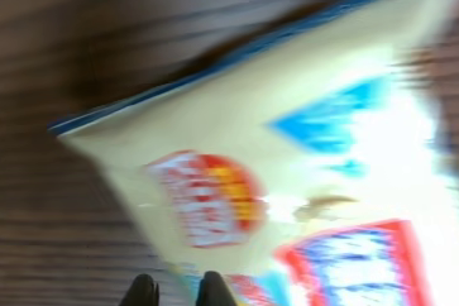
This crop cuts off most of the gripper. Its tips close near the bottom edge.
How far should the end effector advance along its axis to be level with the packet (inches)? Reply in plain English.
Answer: 1.3 inches from the fingertips.
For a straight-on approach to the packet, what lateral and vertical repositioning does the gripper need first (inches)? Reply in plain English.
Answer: 1.4 inches to the right and 0.4 inches up.
